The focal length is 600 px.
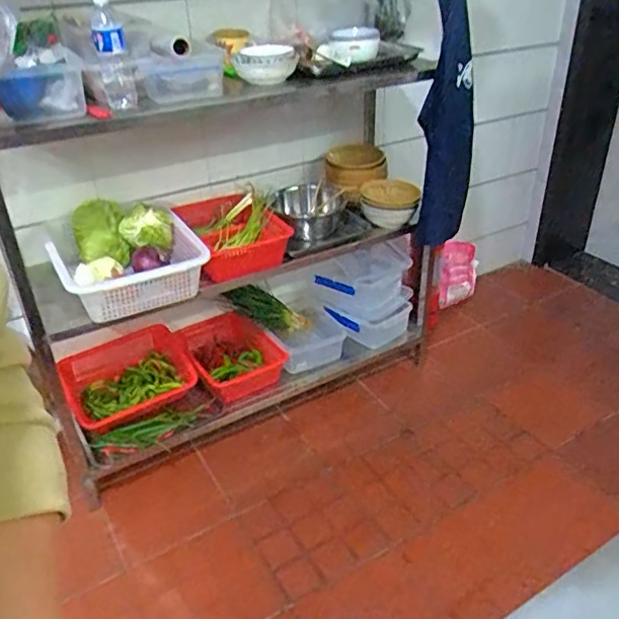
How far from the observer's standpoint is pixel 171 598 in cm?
145.6

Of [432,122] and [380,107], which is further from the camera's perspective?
[380,107]

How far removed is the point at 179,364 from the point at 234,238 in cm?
44.6

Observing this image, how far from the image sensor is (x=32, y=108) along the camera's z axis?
46.03 inches

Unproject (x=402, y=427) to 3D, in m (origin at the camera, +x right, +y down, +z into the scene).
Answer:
(0.302, 0.380, 1.930)

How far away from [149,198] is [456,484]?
121.0cm

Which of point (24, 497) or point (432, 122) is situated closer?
point (24, 497)

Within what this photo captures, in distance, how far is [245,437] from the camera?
6.324ft

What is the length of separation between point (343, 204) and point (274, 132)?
28.8cm

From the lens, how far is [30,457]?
0.329 m

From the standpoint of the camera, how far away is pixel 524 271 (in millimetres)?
2657

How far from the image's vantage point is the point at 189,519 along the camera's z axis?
1646mm

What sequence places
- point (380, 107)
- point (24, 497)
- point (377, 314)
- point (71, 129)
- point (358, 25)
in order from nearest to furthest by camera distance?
point (24, 497), point (71, 129), point (358, 25), point (380, 107), point (377, 314)

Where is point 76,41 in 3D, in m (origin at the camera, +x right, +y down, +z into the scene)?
(-0.473, -0.545, 1.211)

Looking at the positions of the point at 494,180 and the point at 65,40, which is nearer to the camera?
the point at 65,40

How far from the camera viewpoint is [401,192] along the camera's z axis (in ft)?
5.501

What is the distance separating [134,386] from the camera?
1779 millimetres

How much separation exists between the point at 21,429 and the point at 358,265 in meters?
1.755

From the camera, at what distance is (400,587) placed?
1472 mm

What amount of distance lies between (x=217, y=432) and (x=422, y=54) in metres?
1.183

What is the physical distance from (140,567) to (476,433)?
1105 mm

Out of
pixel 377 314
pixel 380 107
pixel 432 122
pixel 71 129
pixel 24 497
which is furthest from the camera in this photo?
pixel 377 314

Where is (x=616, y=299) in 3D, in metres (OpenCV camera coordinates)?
(1.321, -0.044, 2.539)
